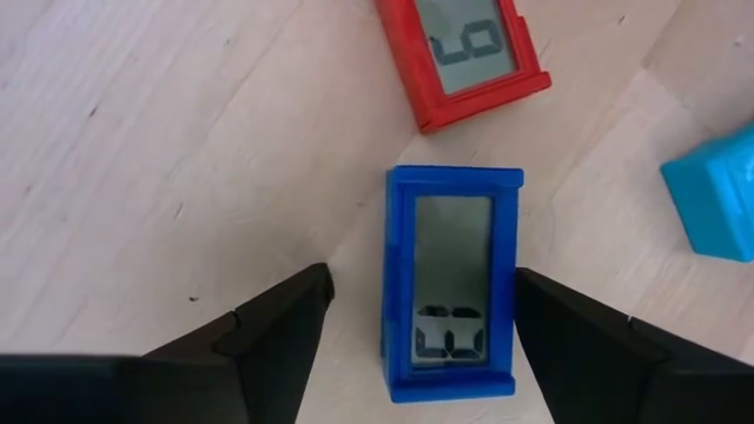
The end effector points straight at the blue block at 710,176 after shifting 7.7 cm right and 3.1 cm up.
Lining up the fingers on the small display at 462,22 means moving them 0.9 cm right and 6.8 cm up.
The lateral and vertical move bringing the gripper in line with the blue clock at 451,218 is 0.7 cm right and 2.4 cm up.
